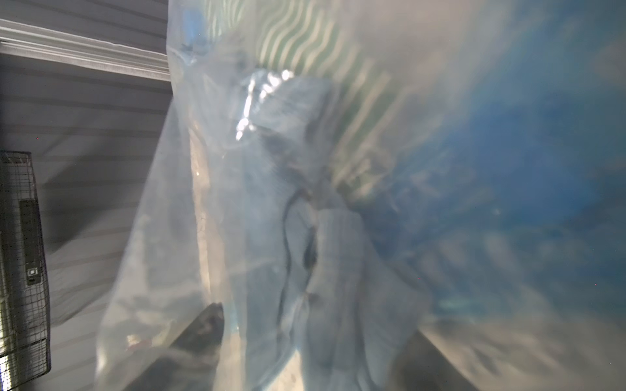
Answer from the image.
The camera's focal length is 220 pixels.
Find out if the spot at pixel (113,287) is farther than 0.2 m from the camera
yes
Which one is farther, camera-wise: the spot at pixel (544,302) or the spot at pixel (108,272)?
the spot at pixel (108,272)
Can you tell how far the spot at pixel (54,67) is from the camera? In m, please.
0.48 m
Can you tell how far the spot at pixel (385,323) is from the camera? In m, please.
0.08 m
how far the spot at pixel (108,272) from the spot at pixel (70,212)
In m, please.
0.15 m
Tell me the distance from the viewpoint to the spot at pixel (70,212). In m, please.
0.49 m
What's the range from the camera to the spot at pixel (112,225)? In m, please.
0.53 m
If you stretched a string from the spot at pixel (385,323) straight to the spot at pixel (54,67), how long would it be? In m, please.
0.76 m
